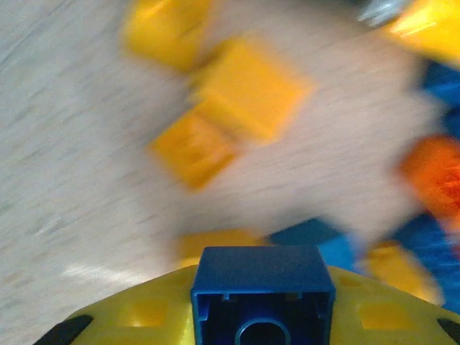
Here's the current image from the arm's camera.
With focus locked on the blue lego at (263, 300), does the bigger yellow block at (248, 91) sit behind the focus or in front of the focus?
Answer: Behind the focus
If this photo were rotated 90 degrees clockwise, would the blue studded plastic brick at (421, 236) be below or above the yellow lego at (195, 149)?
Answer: Below
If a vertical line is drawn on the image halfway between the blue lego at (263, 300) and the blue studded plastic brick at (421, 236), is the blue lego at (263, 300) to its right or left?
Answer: Left
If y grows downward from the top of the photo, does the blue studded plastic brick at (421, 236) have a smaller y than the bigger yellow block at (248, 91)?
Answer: No
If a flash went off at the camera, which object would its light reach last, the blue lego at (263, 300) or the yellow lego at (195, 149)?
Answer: The yellow lego
